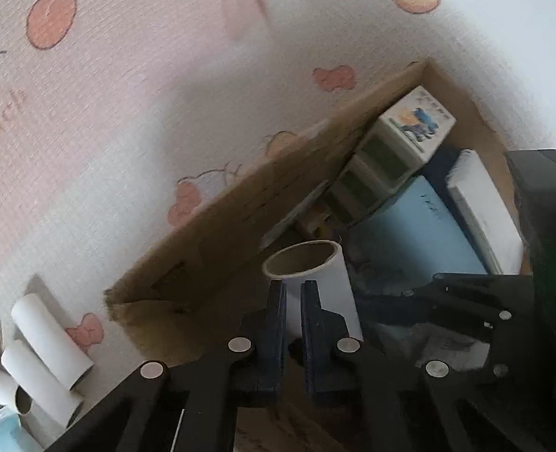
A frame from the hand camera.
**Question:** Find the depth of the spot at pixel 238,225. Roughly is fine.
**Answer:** The camera is 161 millimeters from the spot at pixel 238,225.

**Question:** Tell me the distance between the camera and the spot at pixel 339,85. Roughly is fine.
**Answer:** Roughly 305 millimeters.

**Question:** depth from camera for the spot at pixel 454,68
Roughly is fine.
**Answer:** Looks like 192 millimeters.

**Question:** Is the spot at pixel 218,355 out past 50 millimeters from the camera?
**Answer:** Yes.

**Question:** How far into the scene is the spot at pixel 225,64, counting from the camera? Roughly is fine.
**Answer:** The spot at pixel 225,64 sits about 344 millimeters away.

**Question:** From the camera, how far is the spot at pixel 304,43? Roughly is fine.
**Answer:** Roughly 290 millimeters.

